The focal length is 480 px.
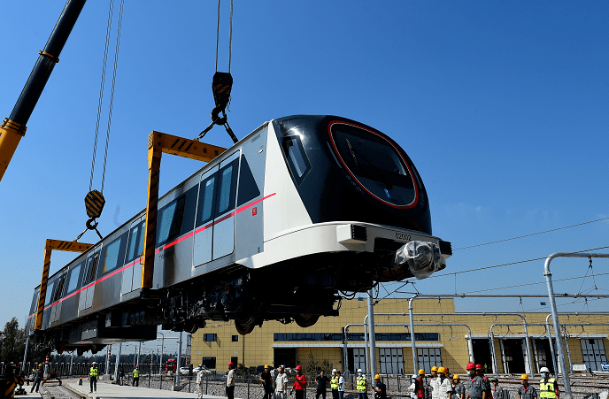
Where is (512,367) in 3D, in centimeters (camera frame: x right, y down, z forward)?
(2340, 1894, 5566)

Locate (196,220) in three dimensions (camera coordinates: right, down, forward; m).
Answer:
(-1.96, 0.38, 8.63)

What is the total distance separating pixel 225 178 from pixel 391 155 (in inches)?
110

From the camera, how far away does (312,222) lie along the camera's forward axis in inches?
253

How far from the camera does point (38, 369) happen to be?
24.6 metres

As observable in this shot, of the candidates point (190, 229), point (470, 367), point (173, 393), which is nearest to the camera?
point (190, 229)

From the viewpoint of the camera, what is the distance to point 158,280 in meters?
9.49

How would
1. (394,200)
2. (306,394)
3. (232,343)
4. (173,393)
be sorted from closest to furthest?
(394,200) < (306,394) < (173,393) < (232,343)

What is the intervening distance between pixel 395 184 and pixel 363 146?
2.52 ft

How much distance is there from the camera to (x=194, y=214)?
880 cm

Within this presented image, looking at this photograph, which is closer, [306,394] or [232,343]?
[306,394]

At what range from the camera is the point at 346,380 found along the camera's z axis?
69.2ft

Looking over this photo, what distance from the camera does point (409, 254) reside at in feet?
21.3

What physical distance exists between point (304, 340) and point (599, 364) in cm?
3056

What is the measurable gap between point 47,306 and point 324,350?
35.5 m

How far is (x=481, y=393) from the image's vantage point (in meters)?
10.8

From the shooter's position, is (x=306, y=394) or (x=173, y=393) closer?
(x=306, y=394)

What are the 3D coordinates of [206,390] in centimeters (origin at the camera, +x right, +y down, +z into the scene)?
(-524, 1021, 2537)

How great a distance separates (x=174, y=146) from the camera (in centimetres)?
1067

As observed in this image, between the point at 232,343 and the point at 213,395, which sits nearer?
the point at 213,395

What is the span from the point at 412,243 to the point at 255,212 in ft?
7.52

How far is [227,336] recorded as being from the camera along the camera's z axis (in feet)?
168

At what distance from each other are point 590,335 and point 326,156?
54.9 meters
